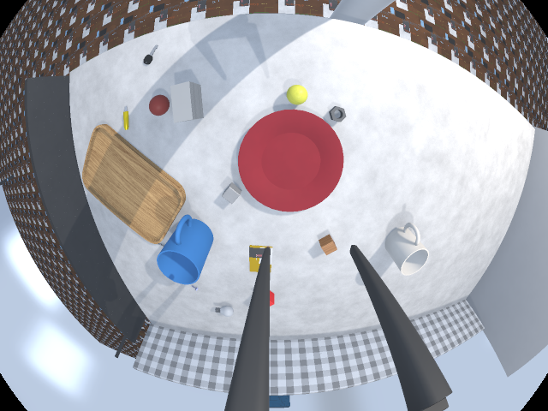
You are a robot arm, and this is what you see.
Determine whether the mug at pixel (187, 246) is positioned farther from the camera than the block at pixel (187, 102).
(A) No
(B) Yes
B
Determine whether point (352, 325) is positioned farther from the camera than the nut at pixel (342, 112).
(A) Yes
(B) No
A
Determine whether the cube at pixel (231, 193) is positioned farther from the camera than the card at pixel (257, 256).
(A) No
(B) Yes
A
Determine whether the ball at pixel (296, 94) is positioned farther from the camera than the plate at pixel (290, 160).
(A) No
(B) Yes
A
Determine whether point (371, 323) is positioned farther from the camera than point (153, 146).
(A) No
(B) Yes
B
How far away does point (438, 282) sit from the point where this was shot?
(A) 122 mm
(B) 556 mm
(C) 1184 mm
(D) 261 mm
B
